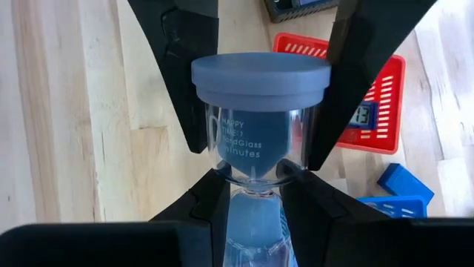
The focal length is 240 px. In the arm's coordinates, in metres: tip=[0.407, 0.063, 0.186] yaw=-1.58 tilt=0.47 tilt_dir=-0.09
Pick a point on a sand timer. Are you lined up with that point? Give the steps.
Sand timer: at (258, 141)
Spot straight below the gripper: (258, 172)
Gap right in the image ≈ -0.005 m
Gap up in the image ≈ 0.012 m
Image right, in the arm's axes = (cos(yaw), sin(yaw)) = (cos(-1.58), sin(-1.58)) = (-0.009, -1.000)
Image up, in the arm's axes = (-sin(yaw), cos(yaw)) = (1.000, -0.009)
Move = gap right * image right + gap up * image up = -0.005 * (-0.009, -1.000) + 0.012 * (1.000, -0.009) = (0.012, 0.005) m
Goal = tip + move = (0.407, 0.063) + (0.012, 0.005) = (0.419, 0.068) m
Length of the move = sqrt(0.012^2 + 0.005^2) = 0.013 m
Lined up (within 0.02 m)? 0.013 < 0.02, so yes
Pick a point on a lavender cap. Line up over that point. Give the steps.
Lavender cap: at (258, 78)
Spot straight below the gripper: (258, 172)
Gap right in the image ≈ -0.007 m
Gap up in the image ≈ 0.026 m
Image right, in the arm's axes = (cos(yaw), sin(yaw)) = (cos(-1.58), sin(-1.58)) = (-0.009, -1.000)
Image up, in the arm's axes = (-sin(yaw), cos(yaw)) = (1.000, -0.009)
Move = gap right * image right + gap up * image up = -0.007 * (-0.009, -1.000) + 0.026 * (1.000, -0.009) = (0.026, 0.007) m
Goal = tip + move = (0.407, 0.063) + (0.026, 0.007) = (0.433, 0.070) m
Length of the move = sqrt(0.026^2 + 0.007^2) = 0.027 m
Lined up already (within 0.02 m)? 0.027 >= 0.02, so no
